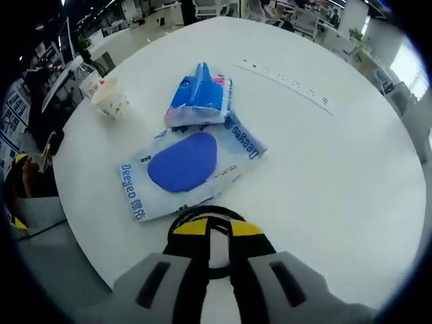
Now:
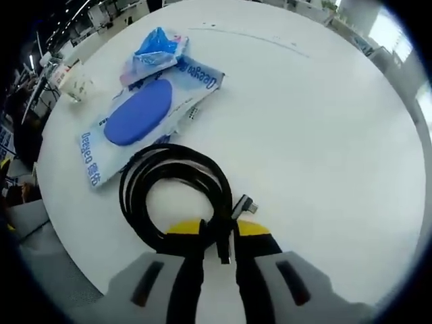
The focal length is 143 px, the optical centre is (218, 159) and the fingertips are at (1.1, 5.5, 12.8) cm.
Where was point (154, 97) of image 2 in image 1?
[200, 154]
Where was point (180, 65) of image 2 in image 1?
[226, 123]
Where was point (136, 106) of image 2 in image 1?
[182, 157]
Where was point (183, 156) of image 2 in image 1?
[224, 214]
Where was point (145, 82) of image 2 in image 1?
[190, 129]
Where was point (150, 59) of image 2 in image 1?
[199, 110]
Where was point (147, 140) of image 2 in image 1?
[193, 193]
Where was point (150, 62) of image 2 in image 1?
[198, 114]
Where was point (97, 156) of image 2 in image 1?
[141, 193]
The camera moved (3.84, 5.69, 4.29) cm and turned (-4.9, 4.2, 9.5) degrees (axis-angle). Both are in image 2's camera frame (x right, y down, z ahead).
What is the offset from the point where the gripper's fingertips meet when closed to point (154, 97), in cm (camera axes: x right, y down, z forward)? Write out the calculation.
In image 1: (200, 154)
Lens distortion: too large to triangulate
Estimated depth ≈ 15.0 cm
Right of the camera ≈ -7.7 cm
Down from the camera ≈ -7.5 cm
Offset = (right, down, depth) − fingertips = (-7.7, -7.5, 15.0) − (1.1, 5.5, 12.8) = (-8.8, -13.0, 2.2) cm
Between the fingers? no
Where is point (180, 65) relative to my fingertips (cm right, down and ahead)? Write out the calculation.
In image 1: (226, 123)
Lens distortion: too large to triangulate
Estimated depth ≈ 16.9 cm
Right of the camera ≈ -5.5 cm
Down from the camera ≈ -13.5 cm
Offset = (right, down, depth) − fingertips = (-5.5, -13.5, 16.9) − (1.1, 5.5, 12.8) = (-6.6, -19.0, 4.1) cm
Between the fingers? no
